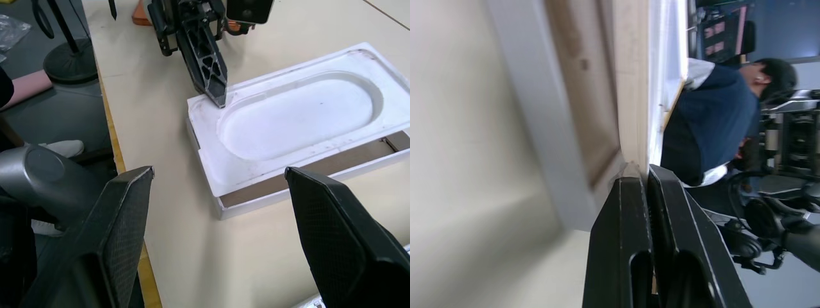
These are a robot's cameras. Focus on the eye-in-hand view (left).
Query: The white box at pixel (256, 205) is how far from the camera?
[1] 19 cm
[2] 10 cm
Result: 1
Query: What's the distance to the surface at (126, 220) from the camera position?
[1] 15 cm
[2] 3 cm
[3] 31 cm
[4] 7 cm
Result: 4
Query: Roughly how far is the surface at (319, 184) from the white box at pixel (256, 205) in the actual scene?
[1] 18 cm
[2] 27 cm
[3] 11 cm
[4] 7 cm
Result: 3
